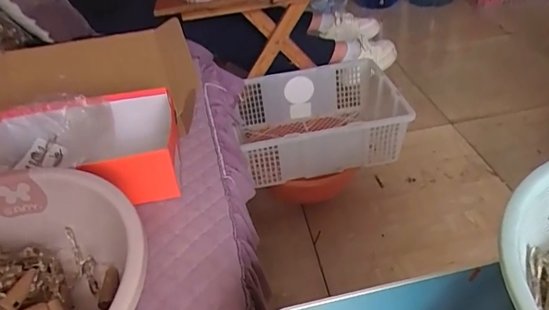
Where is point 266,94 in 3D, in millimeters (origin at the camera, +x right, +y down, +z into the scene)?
(-23, -177, 1259)

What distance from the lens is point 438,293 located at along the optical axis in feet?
1.443

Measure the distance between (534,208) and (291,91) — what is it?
914mm

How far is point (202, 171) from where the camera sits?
74.8 cm

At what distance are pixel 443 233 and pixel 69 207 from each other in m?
0.939

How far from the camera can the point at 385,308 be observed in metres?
0.438

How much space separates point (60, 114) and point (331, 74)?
737mm

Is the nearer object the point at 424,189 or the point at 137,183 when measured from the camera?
the point at 137,183

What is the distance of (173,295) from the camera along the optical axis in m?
0.553

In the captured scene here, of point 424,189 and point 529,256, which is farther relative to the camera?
point 424,189

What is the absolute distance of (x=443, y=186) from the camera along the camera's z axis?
1270 mm

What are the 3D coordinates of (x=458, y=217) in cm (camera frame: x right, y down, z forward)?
(50.4, 17.2, 117.9)

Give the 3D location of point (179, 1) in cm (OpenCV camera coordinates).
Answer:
(-23.5, -37.9, 106.0)

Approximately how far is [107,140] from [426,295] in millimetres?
592

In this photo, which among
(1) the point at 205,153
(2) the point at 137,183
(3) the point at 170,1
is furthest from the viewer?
(3) the point at 170,1

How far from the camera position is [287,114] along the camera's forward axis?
1.304 metres

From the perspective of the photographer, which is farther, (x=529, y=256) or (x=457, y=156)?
(x=457, y=156)

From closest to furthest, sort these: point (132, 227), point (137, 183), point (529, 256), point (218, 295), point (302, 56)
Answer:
point (529, 256) < point (132, 227) < point (218, 295) < point (137, 183) < point (302, 56)

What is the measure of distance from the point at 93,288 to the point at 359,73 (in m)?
0.923

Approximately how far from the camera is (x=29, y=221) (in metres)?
0.585

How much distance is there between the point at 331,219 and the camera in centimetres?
115.2

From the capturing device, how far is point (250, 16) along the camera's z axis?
117.1cm

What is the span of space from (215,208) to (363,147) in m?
0.511
